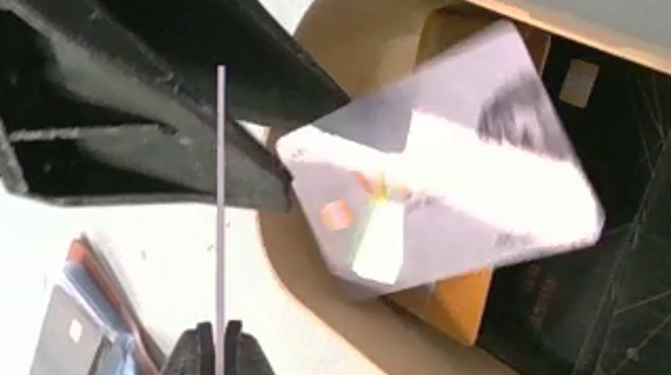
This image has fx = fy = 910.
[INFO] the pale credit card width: 5.3 centimetres
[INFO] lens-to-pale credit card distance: 23.8 centimetres
